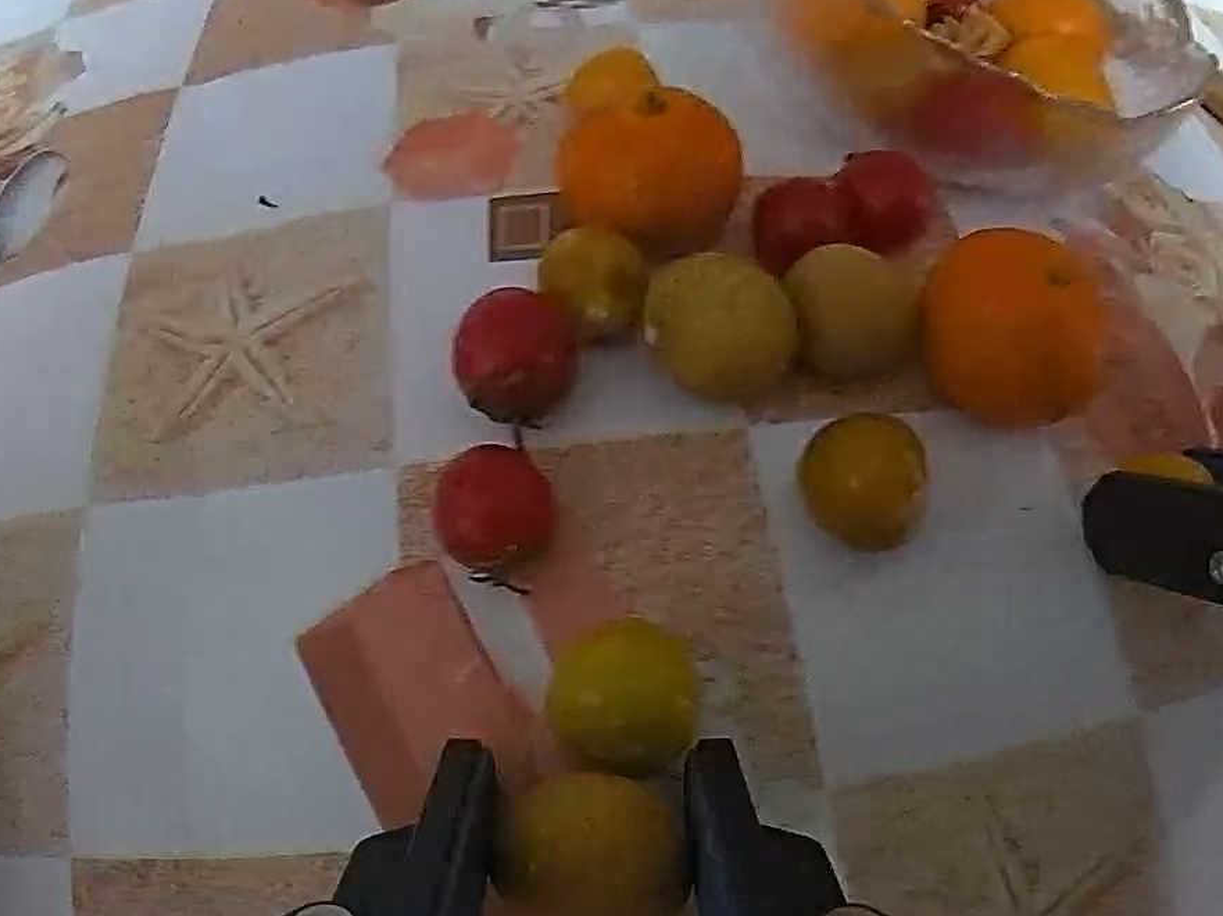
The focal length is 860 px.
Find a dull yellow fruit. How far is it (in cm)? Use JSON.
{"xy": [855, 300], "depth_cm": 14.1}
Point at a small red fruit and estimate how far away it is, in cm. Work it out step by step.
Location: (515, 350)
Endpoints: (509, 422), (521, 287)
Size in the image = √((521 − 509)² + (422 − 287)²) = 136 px
Actual size ≈ 2.3 cm
Depth = focal length × actual size ÷ size in the image = 860 × 2.3 ÷ 136 = 14.5 cm
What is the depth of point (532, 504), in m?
0.133
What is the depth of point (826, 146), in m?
0.184
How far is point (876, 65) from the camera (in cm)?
14.7
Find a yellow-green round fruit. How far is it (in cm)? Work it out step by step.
Location: (623, 683)
Endpoints: (551, 675), (695, 711)
Size in the image = √((695 − 551)² + (711 − 675)²) = 148 px
Actual size ≈ 2.1 cm
Depth = focal length × actual size ÷ size in the image = 860 × 2.1 ÷ 148 = 12.2 cm
